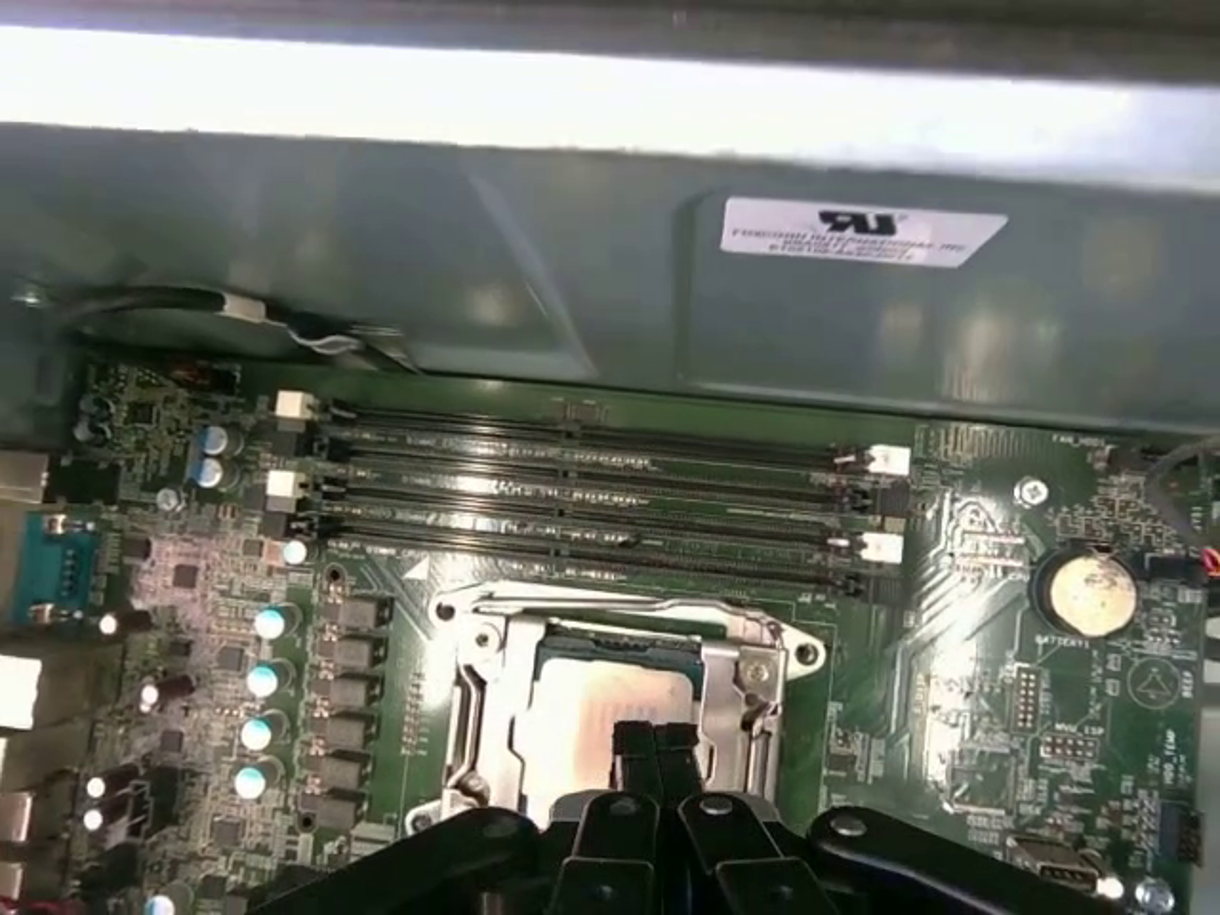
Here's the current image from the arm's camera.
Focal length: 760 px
Q: Can the hand, opened 1 cm, get around the coin battery seen at <1087, 593>?
A: No
B: Yes
A: A
Q: What's the depth of the coin battery seen at <1087, 593> in this frame?
A: 18.1 cm
B: 37.8 cm
A: A
